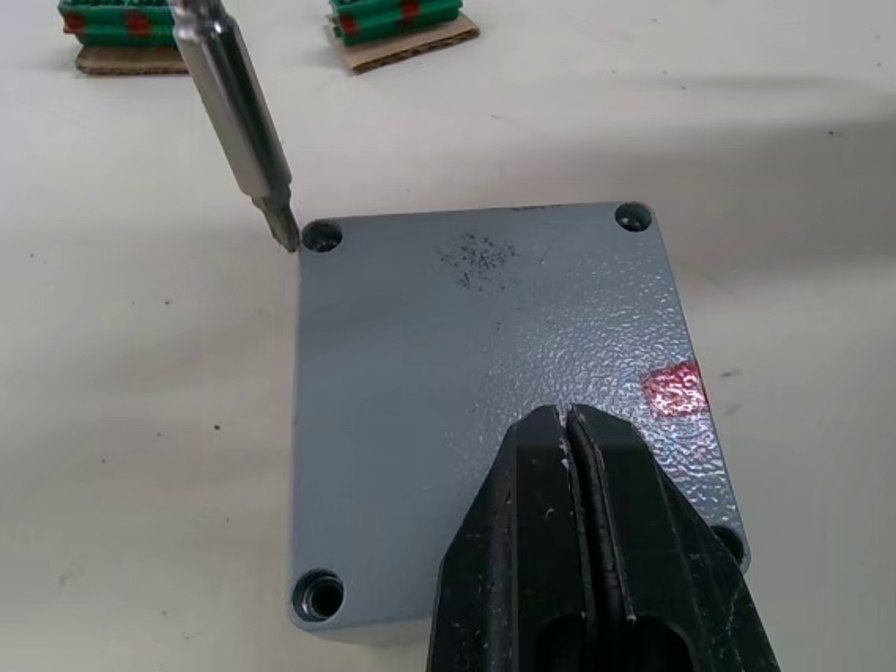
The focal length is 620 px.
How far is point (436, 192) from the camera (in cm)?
19.4
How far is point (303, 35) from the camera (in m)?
0.23
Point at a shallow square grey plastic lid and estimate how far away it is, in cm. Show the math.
Location: (446, 323)
Edges: (295, 436), (693, 355)
Size in the image = sqrt((693 - 295)^2 + (436 - 355)^2) = 406 px
True size ≈ 7.0 cm
Distance from the camera = focal length * true size / size in the image = 620 * 7.0 / 406 = 10.7 cm
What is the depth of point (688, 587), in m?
0.06
